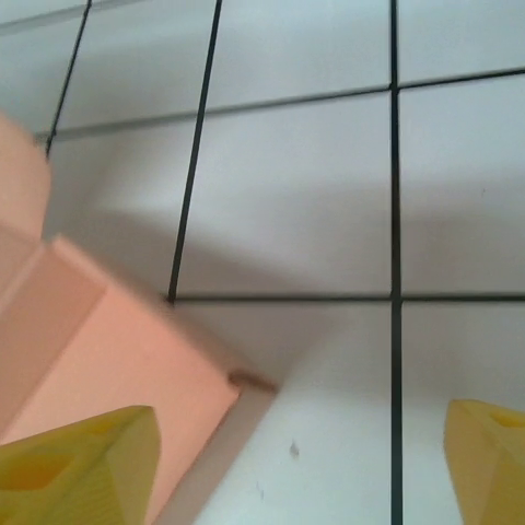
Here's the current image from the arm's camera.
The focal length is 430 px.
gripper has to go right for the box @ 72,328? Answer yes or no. No
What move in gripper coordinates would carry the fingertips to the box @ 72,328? Left: 10.5cm; down: 4.4cm; forward: 10.0cm
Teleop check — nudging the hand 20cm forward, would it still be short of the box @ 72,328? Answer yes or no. No
